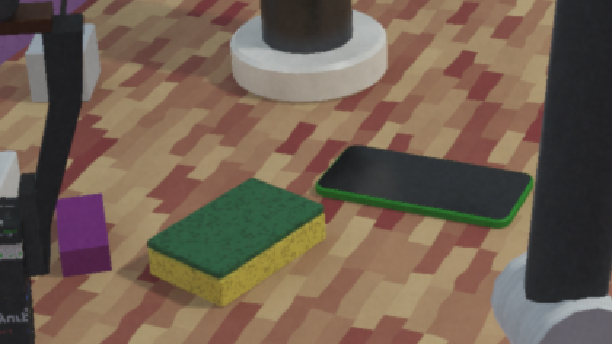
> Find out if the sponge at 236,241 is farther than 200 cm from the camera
no
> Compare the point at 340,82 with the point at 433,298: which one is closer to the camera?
The point at 340,82 and the point at 433,298 differ in depth, and the closer of them is the point at 433,298.
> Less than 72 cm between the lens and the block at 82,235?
no
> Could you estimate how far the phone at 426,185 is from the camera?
Looking through the camera, the phone at 426,185 is about 120.5 cm away.
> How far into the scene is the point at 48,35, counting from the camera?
The camera is separated from the point at 48,35 by 62.8 cm.
